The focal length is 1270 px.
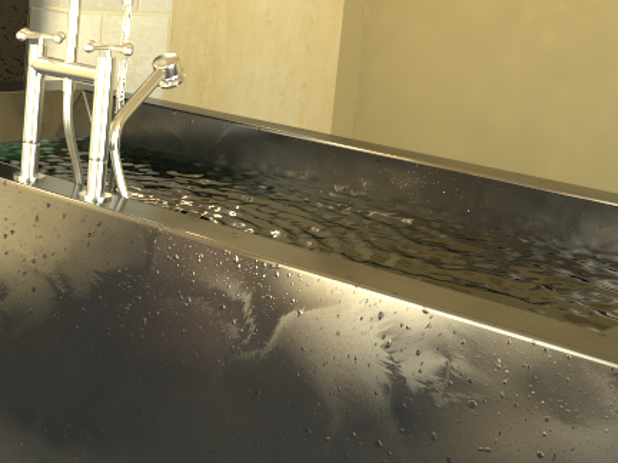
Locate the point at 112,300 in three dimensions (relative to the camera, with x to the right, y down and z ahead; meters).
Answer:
(-0.30, 0.11, 1.94)

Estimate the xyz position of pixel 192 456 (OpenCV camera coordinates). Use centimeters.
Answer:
(-17, 32, 187)

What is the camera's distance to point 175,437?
1886 millimetres

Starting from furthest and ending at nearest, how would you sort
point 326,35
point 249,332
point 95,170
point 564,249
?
point 326,35
point 564,249
point 95,170
point 249,332

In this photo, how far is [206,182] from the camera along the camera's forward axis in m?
2.85

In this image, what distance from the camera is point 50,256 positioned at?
2.01 meters

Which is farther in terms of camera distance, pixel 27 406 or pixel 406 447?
pixel 27 406

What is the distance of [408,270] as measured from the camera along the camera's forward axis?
2247 millimetres

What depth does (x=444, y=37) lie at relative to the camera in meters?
5.40

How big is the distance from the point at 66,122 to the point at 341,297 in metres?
0.61

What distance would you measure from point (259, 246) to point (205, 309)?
0.40ft

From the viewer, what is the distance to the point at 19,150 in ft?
9.74

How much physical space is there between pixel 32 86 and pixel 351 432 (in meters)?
0.80

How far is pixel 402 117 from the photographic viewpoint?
219 inches

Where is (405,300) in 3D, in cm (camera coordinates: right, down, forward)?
(12, 8, 161)

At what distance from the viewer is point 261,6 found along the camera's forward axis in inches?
198

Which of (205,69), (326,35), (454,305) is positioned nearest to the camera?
(454,305)

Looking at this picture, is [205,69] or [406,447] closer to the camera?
[406,447]

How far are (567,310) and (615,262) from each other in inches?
17.3

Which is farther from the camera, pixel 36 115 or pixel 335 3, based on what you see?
pixel 335 3

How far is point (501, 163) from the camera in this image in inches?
209

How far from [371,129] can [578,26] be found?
1069 mm

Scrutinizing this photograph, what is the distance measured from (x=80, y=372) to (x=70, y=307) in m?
0.10
